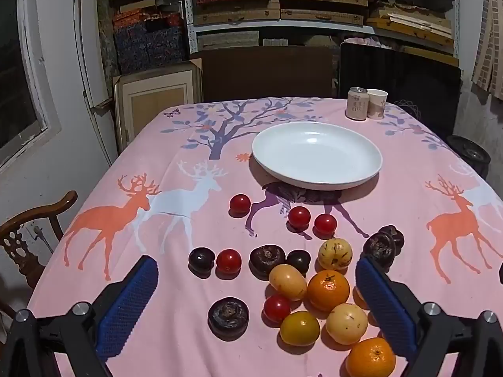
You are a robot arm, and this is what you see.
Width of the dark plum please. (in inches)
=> 1.2
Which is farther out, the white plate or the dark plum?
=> white plate
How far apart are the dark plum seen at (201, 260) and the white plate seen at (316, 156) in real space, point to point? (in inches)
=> 12.6
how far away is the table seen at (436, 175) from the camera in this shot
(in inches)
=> 16.2
